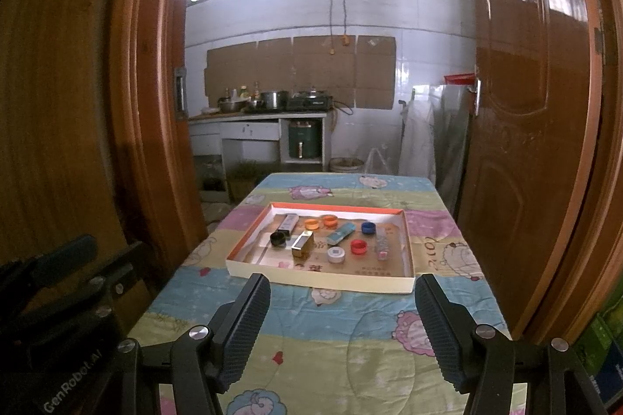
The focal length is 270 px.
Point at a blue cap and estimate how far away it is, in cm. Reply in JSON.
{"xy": [368, 228], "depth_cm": 54.0}
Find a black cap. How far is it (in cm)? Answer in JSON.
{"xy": [278, 239], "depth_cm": 49.8}
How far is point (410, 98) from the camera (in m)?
2.18
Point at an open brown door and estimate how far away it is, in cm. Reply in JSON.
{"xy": [533, 118], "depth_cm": 61.2}
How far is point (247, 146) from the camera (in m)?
2.21
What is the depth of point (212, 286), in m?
0.39
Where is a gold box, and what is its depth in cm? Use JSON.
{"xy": [302, 247], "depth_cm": 47.2}
